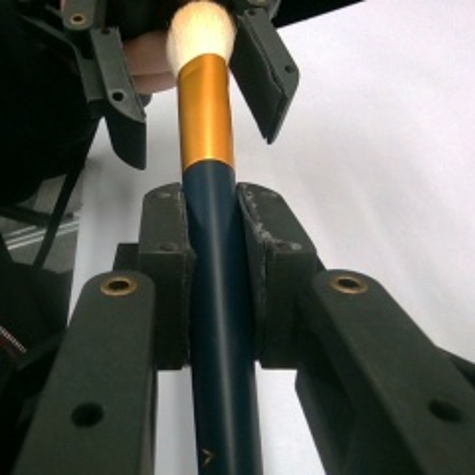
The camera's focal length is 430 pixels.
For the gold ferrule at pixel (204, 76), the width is 1.3 cm.
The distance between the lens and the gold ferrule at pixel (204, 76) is 11.1 cm.
